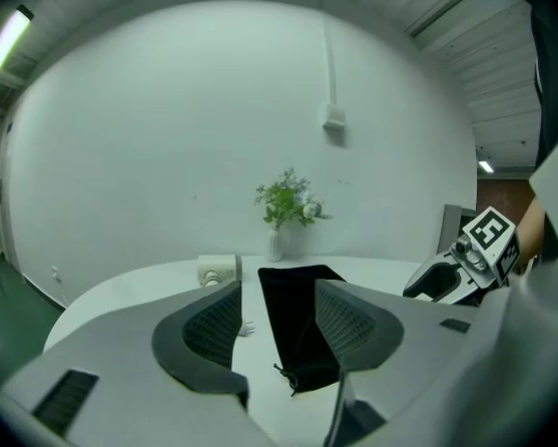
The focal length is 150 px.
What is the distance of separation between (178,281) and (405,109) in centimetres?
136.3

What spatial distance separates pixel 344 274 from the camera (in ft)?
1.573

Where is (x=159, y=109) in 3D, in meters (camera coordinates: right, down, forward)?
(-0.503, -0.463, 0.429)

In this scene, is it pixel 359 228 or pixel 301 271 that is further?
pixel 359 228

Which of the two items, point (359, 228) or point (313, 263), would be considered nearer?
point (313, 263)

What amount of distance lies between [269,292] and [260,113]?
0.624 metres

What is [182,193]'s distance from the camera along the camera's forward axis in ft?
1.685

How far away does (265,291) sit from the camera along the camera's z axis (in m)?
0.376

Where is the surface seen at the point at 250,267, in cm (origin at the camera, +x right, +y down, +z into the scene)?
(-9.5, 14.9, 50.4)

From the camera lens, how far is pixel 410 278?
0.428 meters

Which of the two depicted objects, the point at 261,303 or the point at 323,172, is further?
the point at 323,172

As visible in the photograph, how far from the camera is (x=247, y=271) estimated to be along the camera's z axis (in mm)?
476

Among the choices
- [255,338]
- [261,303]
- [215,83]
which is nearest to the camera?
[255,338]

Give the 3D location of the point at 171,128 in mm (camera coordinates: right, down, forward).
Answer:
(-430, -368, 457)

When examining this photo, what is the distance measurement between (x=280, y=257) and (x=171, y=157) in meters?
0.568

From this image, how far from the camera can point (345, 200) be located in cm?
62.4

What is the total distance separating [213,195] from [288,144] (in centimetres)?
34.9

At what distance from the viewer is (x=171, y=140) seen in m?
0.467

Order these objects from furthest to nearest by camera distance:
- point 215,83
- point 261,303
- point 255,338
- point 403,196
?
point 403,196, point 215,83, point 261,303, point 255,338

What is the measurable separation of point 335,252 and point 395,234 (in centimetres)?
38.9

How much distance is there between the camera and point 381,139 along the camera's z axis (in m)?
0.607

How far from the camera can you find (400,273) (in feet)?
1.538

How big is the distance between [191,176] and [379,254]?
0.940 meters
